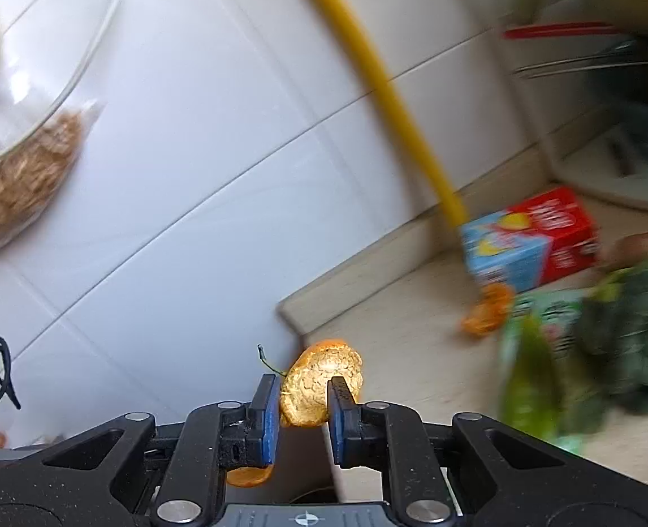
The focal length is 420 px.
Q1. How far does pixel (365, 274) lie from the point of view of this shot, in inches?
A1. about 16.2 in

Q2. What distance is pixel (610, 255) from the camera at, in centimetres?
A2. about 25.9 cm

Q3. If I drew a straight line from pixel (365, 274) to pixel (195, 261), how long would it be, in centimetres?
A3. about 16.4 cm

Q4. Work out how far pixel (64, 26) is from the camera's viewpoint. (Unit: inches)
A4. about 10.2 in

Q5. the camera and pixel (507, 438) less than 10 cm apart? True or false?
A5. true

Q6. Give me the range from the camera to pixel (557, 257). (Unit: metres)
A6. about 0.291 m

